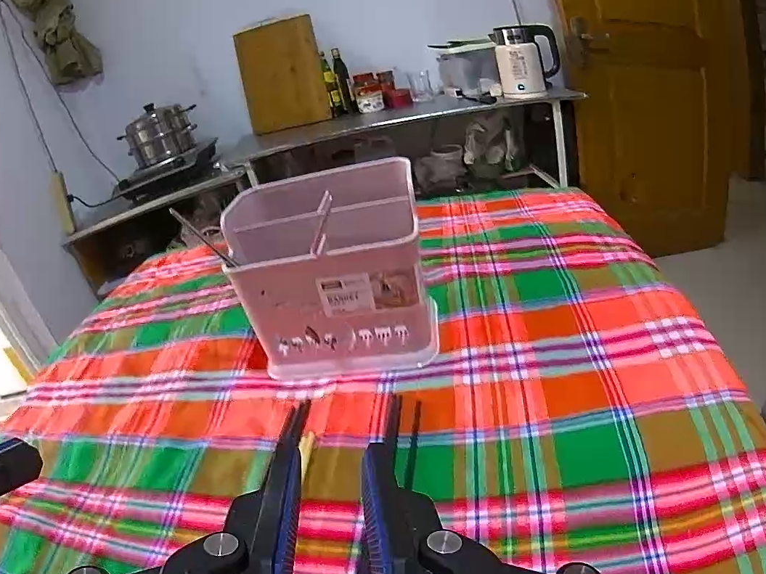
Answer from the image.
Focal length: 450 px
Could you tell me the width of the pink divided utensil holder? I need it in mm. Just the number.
139

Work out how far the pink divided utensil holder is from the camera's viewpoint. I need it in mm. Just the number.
324

